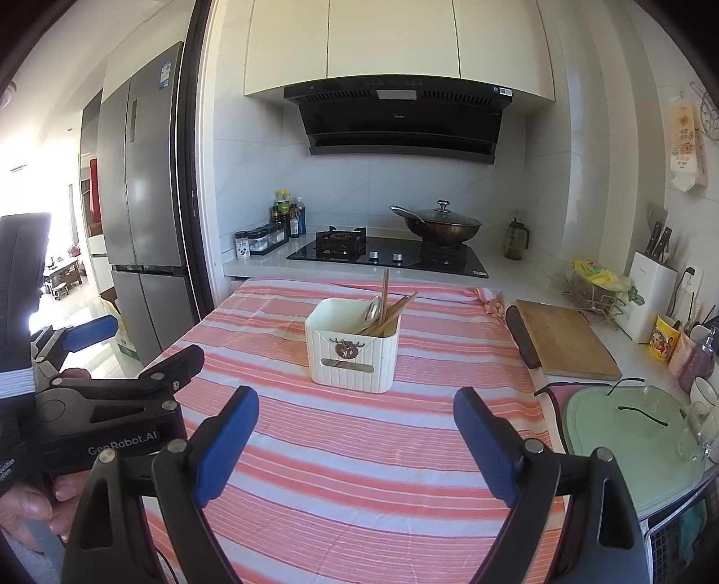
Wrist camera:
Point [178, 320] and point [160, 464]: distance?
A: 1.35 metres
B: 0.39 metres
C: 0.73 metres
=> A
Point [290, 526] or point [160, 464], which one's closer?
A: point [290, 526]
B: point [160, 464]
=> B
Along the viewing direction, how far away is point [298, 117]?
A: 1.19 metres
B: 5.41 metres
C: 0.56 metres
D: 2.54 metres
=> A
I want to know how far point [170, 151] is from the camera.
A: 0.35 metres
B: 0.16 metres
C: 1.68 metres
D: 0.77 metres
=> D
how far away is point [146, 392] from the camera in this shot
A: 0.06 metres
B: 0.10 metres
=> B
